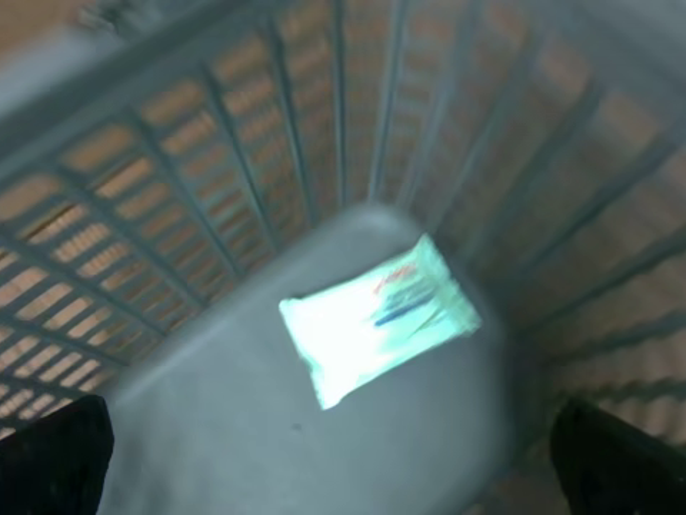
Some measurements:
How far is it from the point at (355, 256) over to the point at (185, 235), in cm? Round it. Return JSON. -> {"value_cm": 16}
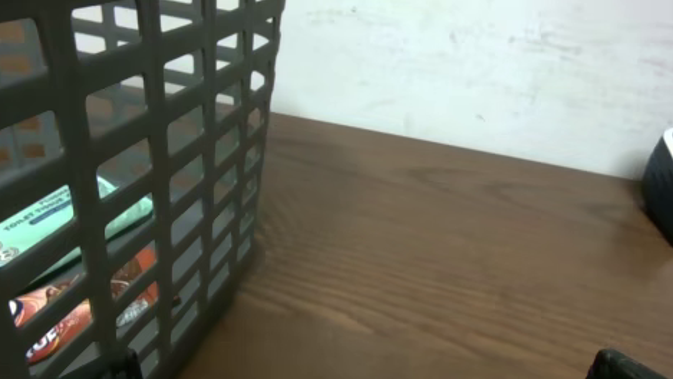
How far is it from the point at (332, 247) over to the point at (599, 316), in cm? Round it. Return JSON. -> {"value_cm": 22}
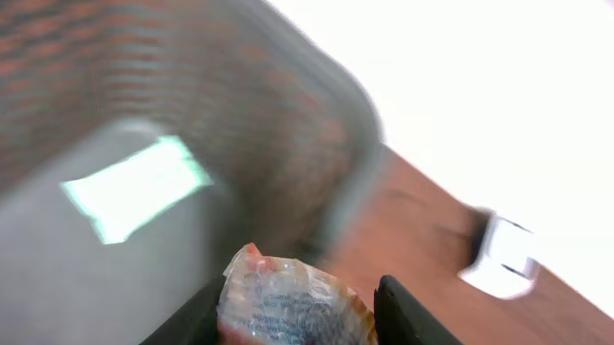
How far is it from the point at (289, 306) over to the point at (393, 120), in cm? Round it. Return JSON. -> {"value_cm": 60}
